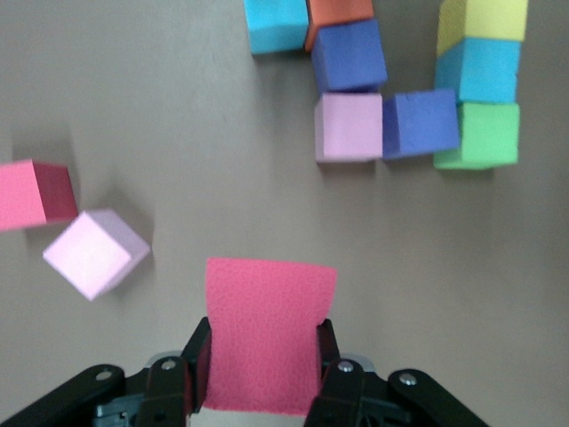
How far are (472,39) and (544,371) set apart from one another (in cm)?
41.2

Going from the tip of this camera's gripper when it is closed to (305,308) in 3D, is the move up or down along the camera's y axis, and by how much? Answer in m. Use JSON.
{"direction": "up", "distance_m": 0.023}

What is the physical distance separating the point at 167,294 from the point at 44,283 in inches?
5.54

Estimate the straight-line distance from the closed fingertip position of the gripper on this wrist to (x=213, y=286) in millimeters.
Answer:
41

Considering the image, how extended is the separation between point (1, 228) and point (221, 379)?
0.318m

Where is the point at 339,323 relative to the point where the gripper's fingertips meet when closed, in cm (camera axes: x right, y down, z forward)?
(7.3, 6.6, 25.2)

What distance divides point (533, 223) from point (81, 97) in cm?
55.3

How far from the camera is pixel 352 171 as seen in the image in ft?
1.325

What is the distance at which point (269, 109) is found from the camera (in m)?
0.393

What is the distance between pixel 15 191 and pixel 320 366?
34.7cm

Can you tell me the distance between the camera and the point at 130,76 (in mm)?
381

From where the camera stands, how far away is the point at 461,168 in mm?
411

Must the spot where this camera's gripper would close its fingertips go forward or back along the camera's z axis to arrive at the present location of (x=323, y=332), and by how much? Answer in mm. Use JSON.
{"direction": "back", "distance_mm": 20}

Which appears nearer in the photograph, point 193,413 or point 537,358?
point 193,413

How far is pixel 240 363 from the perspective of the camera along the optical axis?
0.141 metres

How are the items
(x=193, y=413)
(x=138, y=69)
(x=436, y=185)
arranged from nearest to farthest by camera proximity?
(x=193, y=413) < (x=138, y=69) < (x=436, y=185)

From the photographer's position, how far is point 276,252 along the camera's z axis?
40.6 centimetres

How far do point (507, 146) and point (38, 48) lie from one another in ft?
1.672

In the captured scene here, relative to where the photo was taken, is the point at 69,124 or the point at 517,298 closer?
the point at 69,124

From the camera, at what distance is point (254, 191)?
39.9cm

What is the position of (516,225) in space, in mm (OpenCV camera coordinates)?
(281, 10, 420)

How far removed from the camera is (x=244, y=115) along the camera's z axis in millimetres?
391

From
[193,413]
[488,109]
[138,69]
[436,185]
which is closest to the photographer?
[193,413]

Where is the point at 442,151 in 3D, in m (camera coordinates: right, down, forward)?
(0.175, -0.074, 0.387)

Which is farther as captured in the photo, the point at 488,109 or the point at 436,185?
the point at 436,185

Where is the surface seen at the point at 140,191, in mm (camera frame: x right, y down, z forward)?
(-167, -29, 391)

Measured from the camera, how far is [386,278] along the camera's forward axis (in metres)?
0.416
